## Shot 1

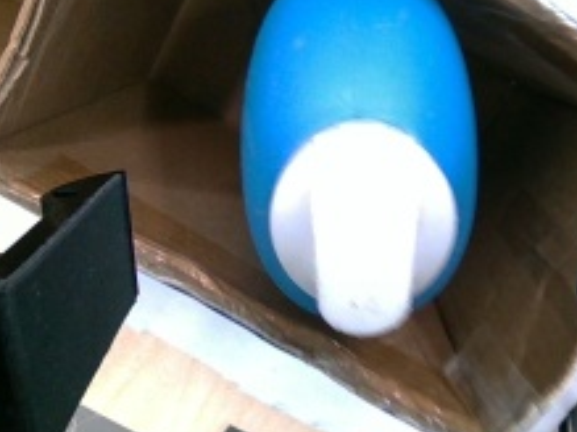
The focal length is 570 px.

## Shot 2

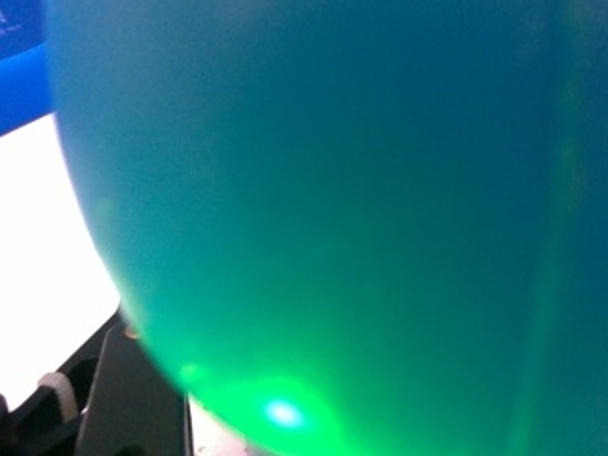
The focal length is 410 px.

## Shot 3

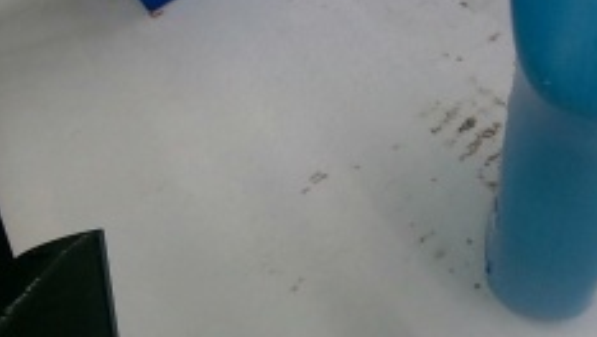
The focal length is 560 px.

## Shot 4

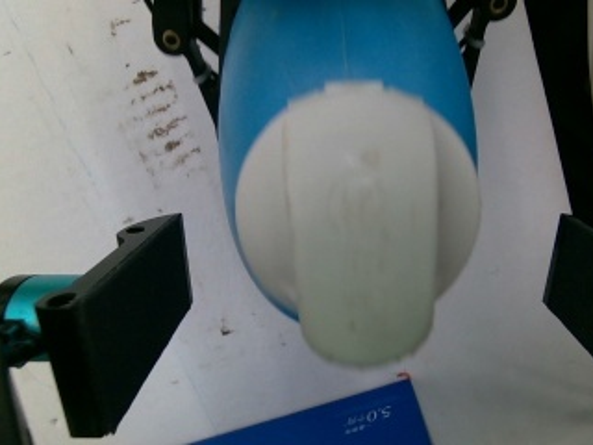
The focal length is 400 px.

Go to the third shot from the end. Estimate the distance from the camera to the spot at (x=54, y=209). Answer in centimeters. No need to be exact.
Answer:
23 cm
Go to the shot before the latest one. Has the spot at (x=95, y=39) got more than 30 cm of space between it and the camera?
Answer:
yes
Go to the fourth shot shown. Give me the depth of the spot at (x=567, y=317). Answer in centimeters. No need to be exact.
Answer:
9 cm
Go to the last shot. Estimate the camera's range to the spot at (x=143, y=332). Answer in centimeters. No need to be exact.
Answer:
8 cm
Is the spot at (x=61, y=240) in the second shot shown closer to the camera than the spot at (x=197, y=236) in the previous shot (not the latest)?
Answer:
yes
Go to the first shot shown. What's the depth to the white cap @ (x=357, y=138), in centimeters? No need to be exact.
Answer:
10 cm
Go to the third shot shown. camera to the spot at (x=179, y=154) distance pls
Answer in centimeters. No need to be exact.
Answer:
32 cm
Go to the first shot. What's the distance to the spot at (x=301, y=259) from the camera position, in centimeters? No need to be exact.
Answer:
11 cm
